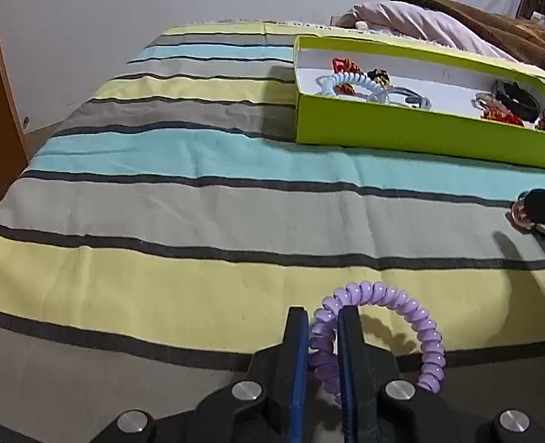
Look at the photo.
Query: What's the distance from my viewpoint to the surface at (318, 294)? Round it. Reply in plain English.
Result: Depth: 16cm.
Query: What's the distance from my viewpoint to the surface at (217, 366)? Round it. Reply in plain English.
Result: Depth: 13cm.
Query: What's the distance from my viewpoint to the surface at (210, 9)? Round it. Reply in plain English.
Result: Depth: 115cm.
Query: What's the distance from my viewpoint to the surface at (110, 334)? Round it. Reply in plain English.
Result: Depth: 14cm.
